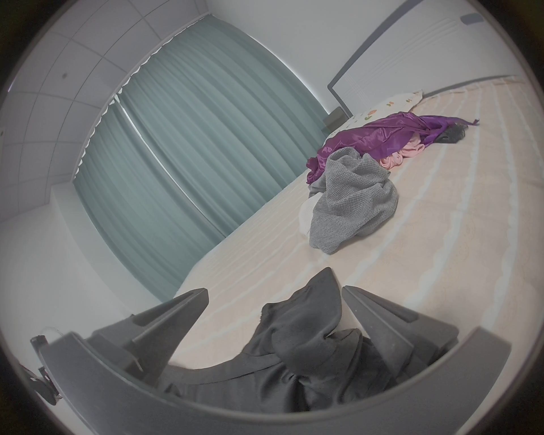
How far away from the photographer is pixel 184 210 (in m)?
1.423

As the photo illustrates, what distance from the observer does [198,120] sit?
1.207 m

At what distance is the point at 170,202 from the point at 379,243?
1749 millimetres

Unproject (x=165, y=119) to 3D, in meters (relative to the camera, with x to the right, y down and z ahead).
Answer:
(-1.129, -1.045, 1.160)

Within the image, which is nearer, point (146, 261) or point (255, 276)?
point (255, 276)

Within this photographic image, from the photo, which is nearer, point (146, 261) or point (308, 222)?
point (308, 222)

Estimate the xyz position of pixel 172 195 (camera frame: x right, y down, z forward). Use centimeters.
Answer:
(-106.1, -23.9, 137.1)

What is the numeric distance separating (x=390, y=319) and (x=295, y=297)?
0.166 meters

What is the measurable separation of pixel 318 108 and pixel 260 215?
1.341 metres

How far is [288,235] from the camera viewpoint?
1.330ft

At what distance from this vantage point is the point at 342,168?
223 millimetres

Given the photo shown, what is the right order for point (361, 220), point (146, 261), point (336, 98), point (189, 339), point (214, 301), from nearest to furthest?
point (361, 220) < point (189, 339) < point (214, 301) < point (336, 98) < point (146, 261)

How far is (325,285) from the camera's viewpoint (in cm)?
17.5

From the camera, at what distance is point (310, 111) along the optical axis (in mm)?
1310

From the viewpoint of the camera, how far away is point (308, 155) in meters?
1.420

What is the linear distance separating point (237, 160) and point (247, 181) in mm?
227

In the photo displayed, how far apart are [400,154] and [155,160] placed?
190.4 cm

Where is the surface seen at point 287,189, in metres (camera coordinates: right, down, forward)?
(0.109, -0.202, 1.021)

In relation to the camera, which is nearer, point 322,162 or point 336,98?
point 322,162

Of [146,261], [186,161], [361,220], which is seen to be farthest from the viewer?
[146,261]

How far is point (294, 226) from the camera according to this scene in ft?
1.394

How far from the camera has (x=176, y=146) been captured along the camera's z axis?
4.103ft

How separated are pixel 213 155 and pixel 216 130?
0.825ft
